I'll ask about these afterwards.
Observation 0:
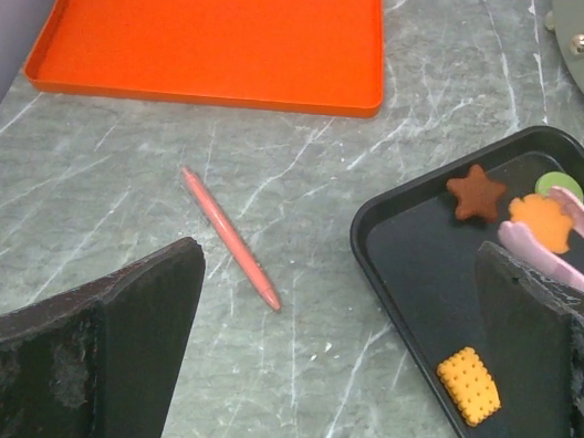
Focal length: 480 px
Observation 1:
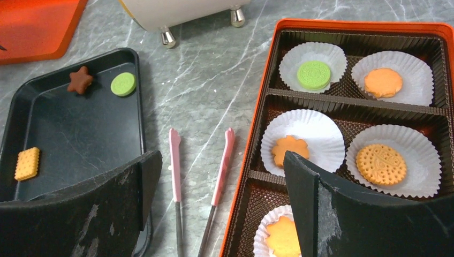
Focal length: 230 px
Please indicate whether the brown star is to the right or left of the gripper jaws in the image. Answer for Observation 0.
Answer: Right.
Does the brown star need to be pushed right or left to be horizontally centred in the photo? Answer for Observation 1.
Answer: Right.
